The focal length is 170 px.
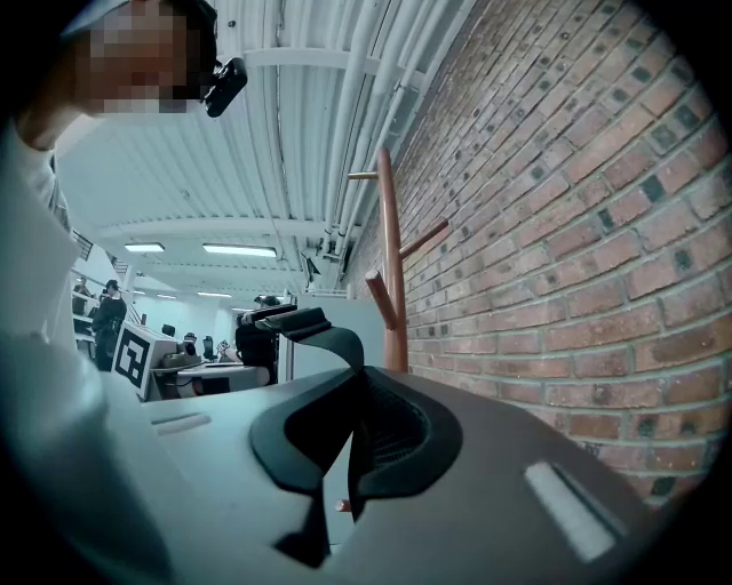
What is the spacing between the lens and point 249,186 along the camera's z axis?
1645 mm

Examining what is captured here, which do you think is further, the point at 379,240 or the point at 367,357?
the point at 379,240

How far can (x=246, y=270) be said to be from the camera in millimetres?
3753

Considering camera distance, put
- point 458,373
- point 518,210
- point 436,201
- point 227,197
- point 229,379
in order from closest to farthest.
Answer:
1. point 229,379
2. point 518,210
3. point 458,373
4. point 436,201
5. point 227,197

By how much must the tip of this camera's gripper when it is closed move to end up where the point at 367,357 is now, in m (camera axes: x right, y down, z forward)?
(0.015, 0.273, 0.664)

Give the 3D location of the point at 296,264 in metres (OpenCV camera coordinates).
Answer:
(-1.496, -0.492, 3.564)

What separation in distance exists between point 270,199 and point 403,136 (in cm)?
174.5

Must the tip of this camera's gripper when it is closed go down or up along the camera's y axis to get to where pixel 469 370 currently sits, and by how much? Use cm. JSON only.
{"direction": "down", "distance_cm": 20.1}

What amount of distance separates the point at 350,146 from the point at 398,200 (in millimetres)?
576

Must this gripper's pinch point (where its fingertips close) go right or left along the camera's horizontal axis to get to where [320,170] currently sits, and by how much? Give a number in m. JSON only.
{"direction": "left", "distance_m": 0.458}

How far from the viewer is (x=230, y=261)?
342.0 centimetres

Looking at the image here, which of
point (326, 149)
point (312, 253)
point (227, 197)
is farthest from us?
point (312, 253)

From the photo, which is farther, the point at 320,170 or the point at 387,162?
the point at 320,170

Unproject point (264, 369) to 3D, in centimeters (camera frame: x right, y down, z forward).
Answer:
(-11.0, 9.0, 16.2)

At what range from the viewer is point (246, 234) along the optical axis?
8.108 feet

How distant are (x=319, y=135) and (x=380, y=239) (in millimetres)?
1083

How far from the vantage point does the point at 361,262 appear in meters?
1.965

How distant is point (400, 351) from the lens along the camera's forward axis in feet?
0.700

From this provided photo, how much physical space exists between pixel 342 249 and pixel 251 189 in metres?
1.400

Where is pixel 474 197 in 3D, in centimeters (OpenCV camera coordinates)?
(33.8, -28.3, 45.2)

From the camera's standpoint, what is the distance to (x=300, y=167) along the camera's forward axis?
1496 mm

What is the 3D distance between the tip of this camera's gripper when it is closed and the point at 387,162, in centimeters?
40.1

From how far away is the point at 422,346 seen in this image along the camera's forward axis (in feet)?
2.327

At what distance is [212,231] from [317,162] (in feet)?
6.502

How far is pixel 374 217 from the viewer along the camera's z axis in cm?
154.7

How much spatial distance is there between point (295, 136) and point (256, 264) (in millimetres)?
3250

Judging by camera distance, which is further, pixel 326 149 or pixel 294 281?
pixel 294 281
